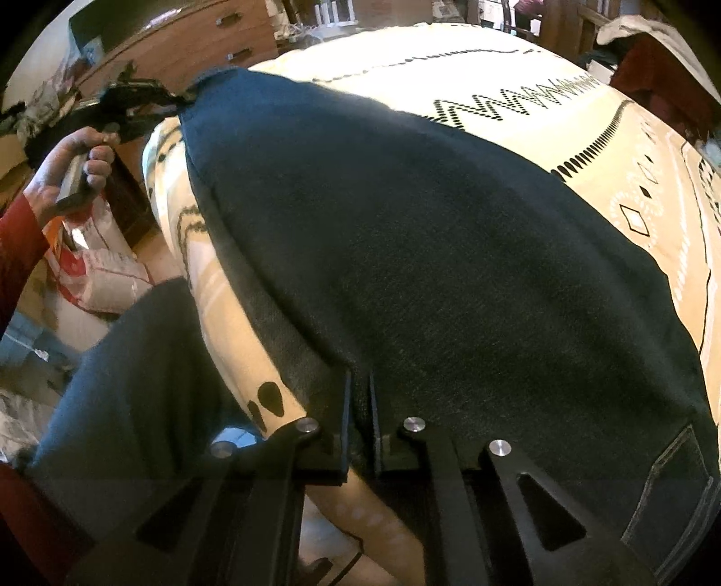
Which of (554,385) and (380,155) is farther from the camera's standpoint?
(380,155)

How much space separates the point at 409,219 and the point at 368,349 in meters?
0.08

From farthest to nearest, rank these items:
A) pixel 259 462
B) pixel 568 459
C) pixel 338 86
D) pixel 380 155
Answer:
pixel 338 86 > pixel 380 155 > pixel 568 459 > pixel 259 462

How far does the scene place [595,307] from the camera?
0.402 feet

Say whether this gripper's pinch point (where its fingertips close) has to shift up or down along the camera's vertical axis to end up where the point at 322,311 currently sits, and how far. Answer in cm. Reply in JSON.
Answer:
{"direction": "up", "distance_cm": 3.2}

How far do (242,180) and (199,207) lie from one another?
0.04 meters

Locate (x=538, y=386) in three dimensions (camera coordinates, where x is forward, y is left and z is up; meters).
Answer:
(0.110, -0.087, -0.042)

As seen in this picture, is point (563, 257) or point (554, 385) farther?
point (563, 257)

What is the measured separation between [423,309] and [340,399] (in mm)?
61

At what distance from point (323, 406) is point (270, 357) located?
0.06 metres

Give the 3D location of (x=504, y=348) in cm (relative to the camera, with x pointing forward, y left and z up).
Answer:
(11.8, -6.9, -2.3)

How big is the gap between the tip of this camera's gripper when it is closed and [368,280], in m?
0.05

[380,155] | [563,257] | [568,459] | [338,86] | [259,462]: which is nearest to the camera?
[259,462]

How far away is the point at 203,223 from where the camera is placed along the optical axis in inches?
6.87

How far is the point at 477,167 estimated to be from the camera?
0.17 metres

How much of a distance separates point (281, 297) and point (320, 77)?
0.40 meters

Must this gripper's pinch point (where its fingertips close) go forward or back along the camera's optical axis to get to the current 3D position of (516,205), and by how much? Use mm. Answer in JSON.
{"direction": "forward", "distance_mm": 26}

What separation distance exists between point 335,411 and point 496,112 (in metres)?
0.36

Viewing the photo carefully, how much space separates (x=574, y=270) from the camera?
0.13 meters

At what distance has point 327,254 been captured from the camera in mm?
144

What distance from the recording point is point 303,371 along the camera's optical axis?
0.12 m

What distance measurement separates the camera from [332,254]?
0.471 ft

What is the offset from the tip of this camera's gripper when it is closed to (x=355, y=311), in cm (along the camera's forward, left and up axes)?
(0.0, 0.3, 3.2)

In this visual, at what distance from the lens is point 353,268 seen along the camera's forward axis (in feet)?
0.46

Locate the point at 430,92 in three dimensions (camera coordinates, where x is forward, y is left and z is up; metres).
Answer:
(0.277, -0.092, 0.270)

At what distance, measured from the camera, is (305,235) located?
14.9 centimetres
